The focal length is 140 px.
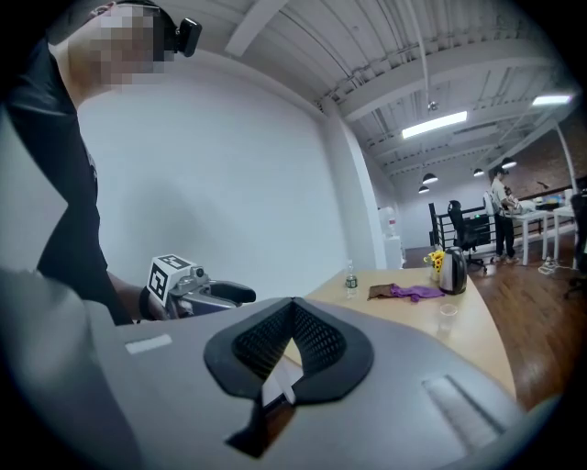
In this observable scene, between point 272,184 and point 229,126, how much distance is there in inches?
19.43

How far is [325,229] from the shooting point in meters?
1.230

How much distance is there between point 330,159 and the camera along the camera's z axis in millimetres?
1547

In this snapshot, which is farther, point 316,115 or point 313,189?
point 316,115

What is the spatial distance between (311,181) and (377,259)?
110.9 cm

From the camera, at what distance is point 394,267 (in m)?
1.773

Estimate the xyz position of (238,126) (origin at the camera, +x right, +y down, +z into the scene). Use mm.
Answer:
(-376, -719, 769)

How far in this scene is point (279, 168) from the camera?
958 mm

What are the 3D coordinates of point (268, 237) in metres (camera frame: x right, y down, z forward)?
(-0.157, 0.031, 0.822)

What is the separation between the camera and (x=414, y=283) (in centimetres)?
67.2

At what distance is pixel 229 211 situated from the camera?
2.243ft

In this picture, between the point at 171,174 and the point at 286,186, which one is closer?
the point at 171,174

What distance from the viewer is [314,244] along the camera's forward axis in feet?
3.579

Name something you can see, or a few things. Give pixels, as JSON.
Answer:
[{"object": "cup", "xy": [447, 315]}]

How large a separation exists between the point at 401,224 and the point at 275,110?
5.625 metres

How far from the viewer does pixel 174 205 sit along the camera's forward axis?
503mm

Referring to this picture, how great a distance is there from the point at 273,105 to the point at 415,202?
5775mm

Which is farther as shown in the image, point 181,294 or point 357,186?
point 357,186
